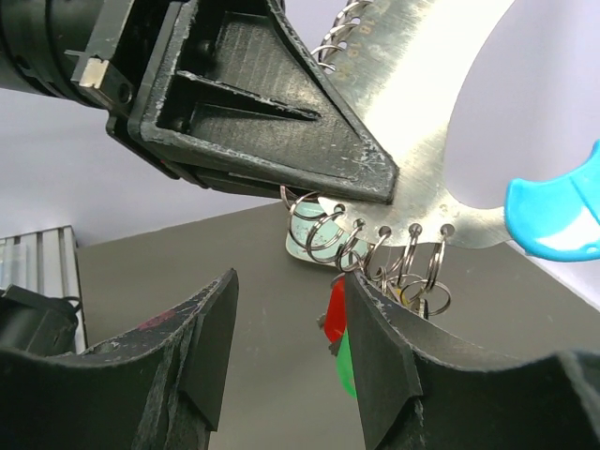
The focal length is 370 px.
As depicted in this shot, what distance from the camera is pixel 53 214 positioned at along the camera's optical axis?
0.580 meters

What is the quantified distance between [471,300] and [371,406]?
1.758 ft

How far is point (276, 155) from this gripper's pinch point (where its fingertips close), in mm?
52

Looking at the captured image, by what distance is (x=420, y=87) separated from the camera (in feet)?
0.394

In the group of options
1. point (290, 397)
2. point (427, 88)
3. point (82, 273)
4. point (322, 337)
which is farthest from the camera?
point (82, 273)

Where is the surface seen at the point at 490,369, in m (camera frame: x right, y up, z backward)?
(0.021, -0.016, -0.041)

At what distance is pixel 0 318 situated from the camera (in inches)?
11.71

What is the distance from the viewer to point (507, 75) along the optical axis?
647 mm

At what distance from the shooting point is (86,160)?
55.4 cm

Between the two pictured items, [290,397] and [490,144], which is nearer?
[290,397]

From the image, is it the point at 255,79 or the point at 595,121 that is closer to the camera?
the point at 255,79

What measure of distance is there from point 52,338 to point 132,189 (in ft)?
1.144

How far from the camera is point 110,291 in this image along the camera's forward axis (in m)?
0.513

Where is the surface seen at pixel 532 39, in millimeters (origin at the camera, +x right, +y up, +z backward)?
(384, 310, -598)

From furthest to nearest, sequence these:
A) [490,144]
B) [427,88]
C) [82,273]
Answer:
[490,144] > [82,273] > [427,88]

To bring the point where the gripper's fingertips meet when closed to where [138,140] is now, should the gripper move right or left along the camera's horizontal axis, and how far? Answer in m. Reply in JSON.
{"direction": "left", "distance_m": 0.048}

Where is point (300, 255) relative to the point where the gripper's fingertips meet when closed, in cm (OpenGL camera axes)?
(0.5, -2.3, -43.5)

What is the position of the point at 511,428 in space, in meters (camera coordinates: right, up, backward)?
(0.024, -0.023, -0.041)

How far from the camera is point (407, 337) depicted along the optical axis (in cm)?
8.3

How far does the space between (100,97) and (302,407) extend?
15.55 inches

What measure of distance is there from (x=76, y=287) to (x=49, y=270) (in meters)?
0.058

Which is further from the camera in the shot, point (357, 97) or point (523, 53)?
point (523, 53)

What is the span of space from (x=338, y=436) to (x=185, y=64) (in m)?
0.399

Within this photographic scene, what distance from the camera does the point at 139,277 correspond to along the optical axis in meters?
0.539

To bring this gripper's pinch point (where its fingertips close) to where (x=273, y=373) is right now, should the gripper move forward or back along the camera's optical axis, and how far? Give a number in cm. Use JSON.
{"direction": "forward", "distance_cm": 29.3}

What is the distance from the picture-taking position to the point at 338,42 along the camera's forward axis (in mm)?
132

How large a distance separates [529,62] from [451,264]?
0.365 metres
